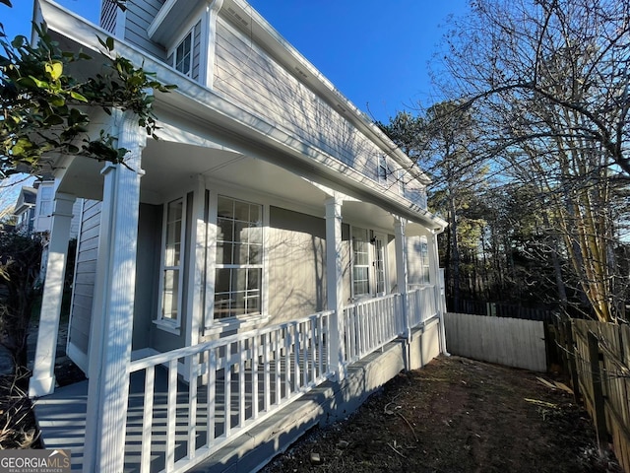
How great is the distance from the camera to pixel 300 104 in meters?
5.69

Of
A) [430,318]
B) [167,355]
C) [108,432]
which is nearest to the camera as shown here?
[108,432]

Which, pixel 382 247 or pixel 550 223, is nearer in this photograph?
pixel 550 223

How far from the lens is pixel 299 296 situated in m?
5.59

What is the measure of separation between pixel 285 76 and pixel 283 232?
2.85 m

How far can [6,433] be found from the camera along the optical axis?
210cm

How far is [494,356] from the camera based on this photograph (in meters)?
8.52

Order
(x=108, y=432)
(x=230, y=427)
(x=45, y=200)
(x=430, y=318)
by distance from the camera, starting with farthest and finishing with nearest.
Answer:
1. (x=45, y=200)
2. (x=430, y=318)
3. (x=230, y=427)
4. (x=108, y=432)

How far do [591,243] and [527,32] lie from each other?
347cm

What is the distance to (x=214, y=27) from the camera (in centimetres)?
394

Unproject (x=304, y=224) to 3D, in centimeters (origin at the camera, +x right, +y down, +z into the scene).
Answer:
(-21, -25, 583)

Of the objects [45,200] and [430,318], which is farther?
[45,200]

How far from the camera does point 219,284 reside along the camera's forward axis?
4133mm

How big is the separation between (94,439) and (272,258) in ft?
10.9

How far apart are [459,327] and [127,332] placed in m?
9.66

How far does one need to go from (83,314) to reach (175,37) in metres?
4.78

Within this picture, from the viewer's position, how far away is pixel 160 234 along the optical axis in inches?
183

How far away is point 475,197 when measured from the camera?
421 cm

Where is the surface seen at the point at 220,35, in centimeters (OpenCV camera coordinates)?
(-133, -280, 407)

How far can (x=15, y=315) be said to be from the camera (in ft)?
12.5

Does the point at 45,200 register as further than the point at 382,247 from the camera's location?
Yes

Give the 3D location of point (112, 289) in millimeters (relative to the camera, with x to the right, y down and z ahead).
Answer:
(-1334, 347, 1920)

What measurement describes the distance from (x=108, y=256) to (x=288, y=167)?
7.14ft
